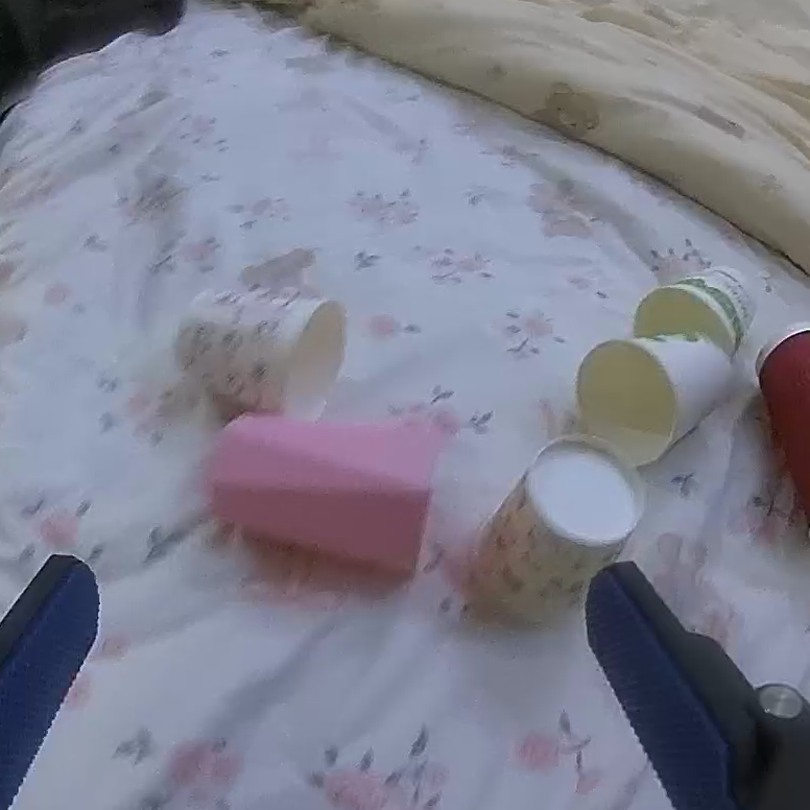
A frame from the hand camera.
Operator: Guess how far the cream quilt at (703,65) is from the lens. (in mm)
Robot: 591 millimetres
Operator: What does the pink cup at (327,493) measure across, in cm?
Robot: 5.9 centimetres
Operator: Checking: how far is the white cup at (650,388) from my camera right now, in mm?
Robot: 305 millimetres
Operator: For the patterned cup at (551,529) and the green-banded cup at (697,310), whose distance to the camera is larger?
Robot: the green-banded cup
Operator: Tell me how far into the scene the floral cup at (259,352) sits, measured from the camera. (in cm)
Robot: 30.4 centimetres
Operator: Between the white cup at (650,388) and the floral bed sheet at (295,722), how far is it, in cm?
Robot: 23.5 centimetres
